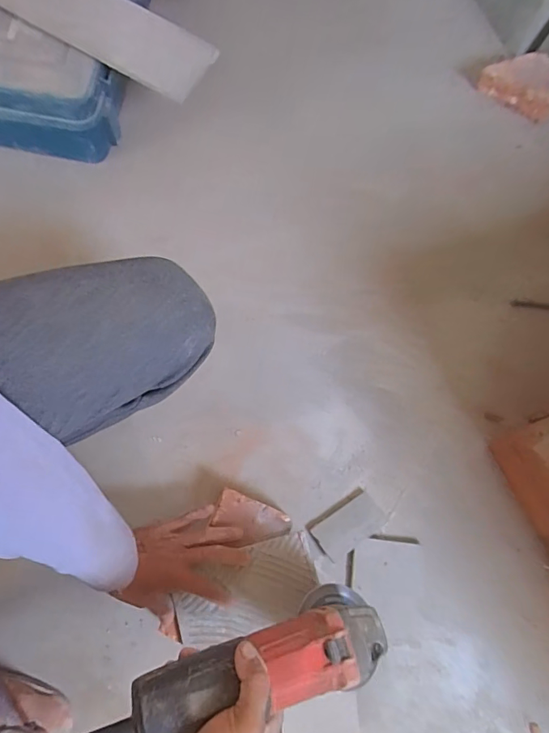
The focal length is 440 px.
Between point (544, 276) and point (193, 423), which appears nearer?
point (193, 423)

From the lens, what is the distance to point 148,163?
68.4 centimetres

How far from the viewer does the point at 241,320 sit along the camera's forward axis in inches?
25.57

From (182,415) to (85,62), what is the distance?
473 millimetres

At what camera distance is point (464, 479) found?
624 millimetres

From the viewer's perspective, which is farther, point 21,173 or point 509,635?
point 21,173

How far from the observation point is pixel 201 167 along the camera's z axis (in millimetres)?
680

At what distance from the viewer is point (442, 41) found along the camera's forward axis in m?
0.93

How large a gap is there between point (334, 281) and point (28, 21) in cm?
53.7

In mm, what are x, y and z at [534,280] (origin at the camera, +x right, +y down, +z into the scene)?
(389, -125, 728)

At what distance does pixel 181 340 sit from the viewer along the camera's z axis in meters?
0.40

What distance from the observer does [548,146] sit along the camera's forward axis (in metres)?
0.80

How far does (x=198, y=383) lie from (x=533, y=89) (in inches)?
27.91

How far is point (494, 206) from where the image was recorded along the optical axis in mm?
765

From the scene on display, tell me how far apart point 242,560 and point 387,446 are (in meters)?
0.26

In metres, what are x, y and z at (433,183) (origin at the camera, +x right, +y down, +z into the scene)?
(0.251, -0.291, 0.775)

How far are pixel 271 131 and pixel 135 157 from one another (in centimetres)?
20.8

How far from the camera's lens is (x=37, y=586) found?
527 millimetres

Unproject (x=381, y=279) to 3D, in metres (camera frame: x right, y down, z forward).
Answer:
(0.158, -0.128, 0.708)

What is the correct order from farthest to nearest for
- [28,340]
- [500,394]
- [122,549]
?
[500,394] > [122,549] > [28,340]

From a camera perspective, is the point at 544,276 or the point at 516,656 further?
the point at 544,276

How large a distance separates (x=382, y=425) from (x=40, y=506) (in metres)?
0.46

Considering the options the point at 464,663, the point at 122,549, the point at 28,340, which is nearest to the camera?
the point at 28,340
